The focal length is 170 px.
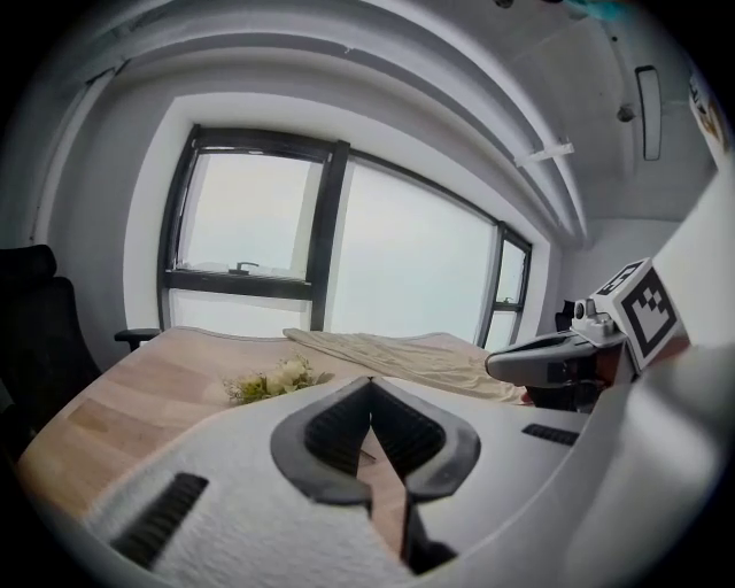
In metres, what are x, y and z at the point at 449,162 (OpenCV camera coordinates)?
(0.512, -0.805, 0.862)

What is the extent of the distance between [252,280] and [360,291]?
2.123 feet

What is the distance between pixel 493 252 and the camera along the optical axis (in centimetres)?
158.2

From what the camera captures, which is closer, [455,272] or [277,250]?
[277,250]

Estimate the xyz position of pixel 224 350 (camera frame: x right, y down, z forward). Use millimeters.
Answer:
(-452, 186, 445)

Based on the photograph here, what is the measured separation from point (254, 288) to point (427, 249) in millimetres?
1206

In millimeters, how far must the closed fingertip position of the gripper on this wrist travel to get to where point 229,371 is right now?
471

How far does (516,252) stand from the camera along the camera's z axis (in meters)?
1.799

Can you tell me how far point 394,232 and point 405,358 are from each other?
2.832 ft

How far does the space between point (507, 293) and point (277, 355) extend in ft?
8.029

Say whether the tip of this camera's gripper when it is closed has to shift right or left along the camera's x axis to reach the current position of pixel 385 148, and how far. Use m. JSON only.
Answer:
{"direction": "right", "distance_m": 0.104}

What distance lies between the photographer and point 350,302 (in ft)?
3.669

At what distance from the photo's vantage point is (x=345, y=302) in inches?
43.47

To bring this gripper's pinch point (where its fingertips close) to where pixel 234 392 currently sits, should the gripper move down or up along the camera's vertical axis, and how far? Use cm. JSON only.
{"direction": "down", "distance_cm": 15.2}

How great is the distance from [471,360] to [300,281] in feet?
2.984

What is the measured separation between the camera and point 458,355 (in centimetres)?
65.7

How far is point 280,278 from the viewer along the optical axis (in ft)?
2.995

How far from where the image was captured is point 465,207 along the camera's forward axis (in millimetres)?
1324

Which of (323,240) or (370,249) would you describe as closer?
(323,240)

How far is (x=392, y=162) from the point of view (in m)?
1.002

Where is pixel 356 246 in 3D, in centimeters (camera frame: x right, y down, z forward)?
(-6.4, -29.4, 107.5)

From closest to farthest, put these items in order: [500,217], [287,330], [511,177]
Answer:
[287,330] < [511,177] < [500,217]

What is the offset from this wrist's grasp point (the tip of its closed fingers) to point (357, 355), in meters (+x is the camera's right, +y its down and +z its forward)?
(-0.038, 0.161, 0.458)

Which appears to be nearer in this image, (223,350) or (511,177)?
(223,350)

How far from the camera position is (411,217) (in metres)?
1.187

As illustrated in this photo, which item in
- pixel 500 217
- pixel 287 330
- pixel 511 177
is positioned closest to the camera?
pixel 287 330

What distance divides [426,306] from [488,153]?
1.283 metres
